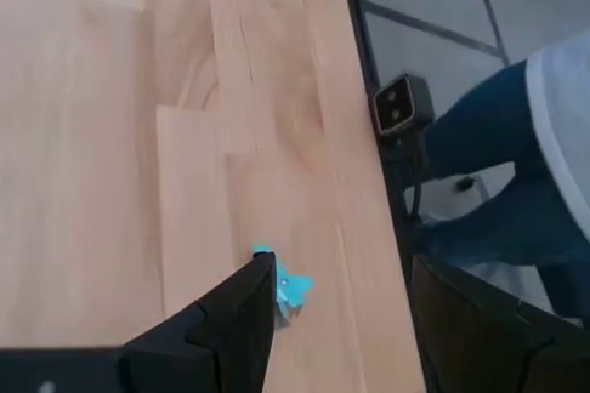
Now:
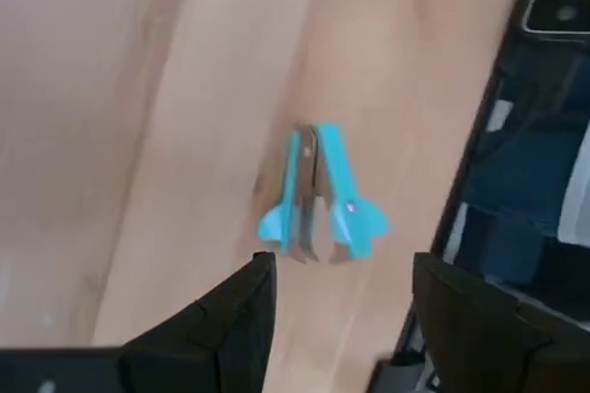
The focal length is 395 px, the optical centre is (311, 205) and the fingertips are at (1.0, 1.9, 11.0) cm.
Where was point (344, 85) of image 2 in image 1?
[270, 217]
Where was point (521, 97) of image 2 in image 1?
[408, 169]
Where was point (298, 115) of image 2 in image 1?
[247, 243]
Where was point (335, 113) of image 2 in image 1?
[272, 234]
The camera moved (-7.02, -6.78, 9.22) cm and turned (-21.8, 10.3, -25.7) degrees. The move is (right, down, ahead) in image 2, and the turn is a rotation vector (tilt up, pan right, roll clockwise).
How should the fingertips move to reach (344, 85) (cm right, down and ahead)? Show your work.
Match in image 1: (270, 217)
Lens distortion: small
Corrected for the turn = (270, 217) rotated by (21.8, -10.3, 25.7) degrees = (227, 24)
Shift in x = 227 - 344 = -117 px
Pixels from centre = 227 - 311 = -84 px
Depth = (focal length · move right - pixels from centre · move ahead) / shift = (395 · (-7.02) - (-84) · 9.22) / (-117) = (-2772.9 - (-774.48)) / (-117) = -1998.42 / (-117) = 17.1 cm
Right of the camera = (x - centre x) · depth / focal length = (344 - 311) · 17.1 / 395 = 1.4 cm
Down from the camera = (y - centre y) · depth / focal length = (85 - 205) · 17.1 / 395 = -5.2 cm
Offset = (right, down, depth) - fingertips = (1.4, -5.2, 17.1) - (1.0, 1.9, 11.0) = (0.4, -7.1, 6.1) cm
Is that point where the fingertips would close? no
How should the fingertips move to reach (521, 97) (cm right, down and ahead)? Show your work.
Match in image 1: (408, 169)
Lens distortion: small
Corrected for the turn = (408, 169) rotated by (21.8, -10.3, 25.7) degrees = (383, 48)
Shift in x = 383 - 521 = -138 px
Pixels from centre = 383 - 311 = 72 px
Depth = (focal length · move right - pixels from centre · move ahead) / shift = (395 · (-7.02) - 72 · 9.22) / (-138) = (-2772.9 - 663.84) / (-138) = -3436.74 / (-138) = 24.9 cm
Right of the camera ≈ 13.4 cm
Down from the camera ≈ -6.9 cm
Offset = (right, down, depth) - fingertips = (13.4, -6.9, 24.9) - (1.0, 1.9, 11.0) = (12.4, -8.8, 13.9) cm
Is that point where the fingertips would close? no
